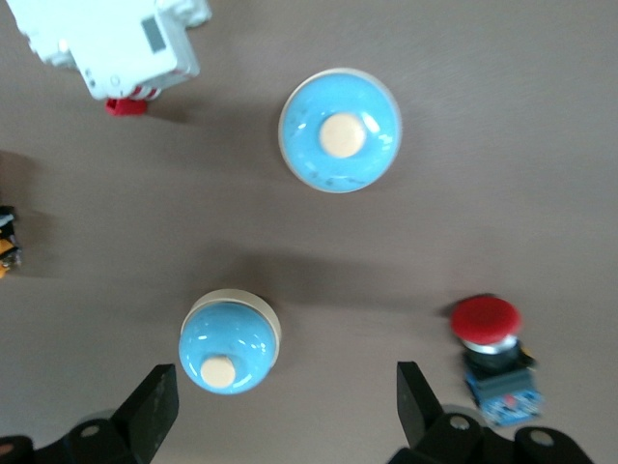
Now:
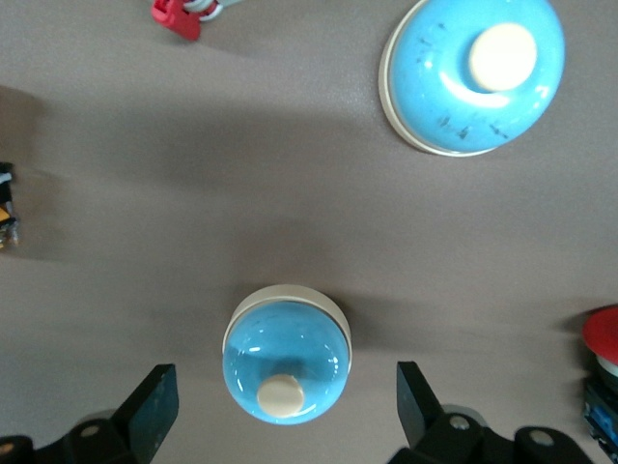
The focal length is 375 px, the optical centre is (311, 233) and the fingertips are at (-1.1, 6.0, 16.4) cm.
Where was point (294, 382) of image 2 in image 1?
[228, 361]
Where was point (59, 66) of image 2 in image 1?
[43, 135]
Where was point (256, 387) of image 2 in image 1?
[201, 365]
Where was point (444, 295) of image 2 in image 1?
[346, 292]
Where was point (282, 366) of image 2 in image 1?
[220, 350]
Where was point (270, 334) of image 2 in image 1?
[213, 327]
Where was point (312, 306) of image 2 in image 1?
[243, 305]
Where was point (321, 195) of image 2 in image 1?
[246, 222]
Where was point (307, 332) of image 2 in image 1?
[240, 324]
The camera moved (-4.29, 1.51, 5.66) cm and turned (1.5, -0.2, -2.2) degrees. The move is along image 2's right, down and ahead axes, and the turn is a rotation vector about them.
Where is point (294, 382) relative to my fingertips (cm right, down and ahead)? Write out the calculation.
Match in image 1: (228, 361)
Lens distortion: small
Without the rotation = (228, 361) rotated by (-1.5, 0.2, 2.2) degrees = (224, 369)
Disparity in x = 224 - 294 = -70 px
Pixels from centre = 224 - 311 = -87 px
Depth = (focal length × move right - pixels from centre × move ahead) / disparity = (375 × (-4.29) - (-87) × 5.66) / (-70) = (-1608.75 - (-492.42)) / (-70) = -1116.33 / (-70) = 15.9 cm
Right of the camera = (x - centre x) × depth / focal length = (294 - 311) × 15.9 / 375 = -0.7 cm
Down from the camera = (y - centre y) × depth / focal length = (382 - 233) × 15.9 / 375 = 6.3 cm
From the fingertips = (right, down, depth) - fingertips = (-0.7, 6.3, 15.9) - (-1.1, 6.0, 16.4) = (0.4, 0.3, -0.5) cm
Between the fingers? yes
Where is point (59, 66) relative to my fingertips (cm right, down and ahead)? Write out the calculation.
Match in image 1: (43, 135)
Lens distortion: small
Without the rotation = (43, 135) rotated by (-1.5, 0.2, 2.2) degrees = (51, 136)
Disparity in y = 136 - 66 = 70 px
Pixels from centre = 136 - 233 = -97 px
Depth = (focal length × move down - pixels from centre × move ahead) / disparity = (375 × 1.51 - (-97) × 5.66) / 70 = (566.25 - (-549.02)) / 70 = 1115.27 / 70 = 15.9 cm
Right of the camera ≈ -10.8 cm
Down from the camera ≈ -7.2 cm
From the fingertips = (right, down, depth) - fingertips = (-10.8, -7.2, 15.9) - (-1.1, 6.0, 16.4) = (-9.7, -13.2, -0.5) cm
Between the fingers? no
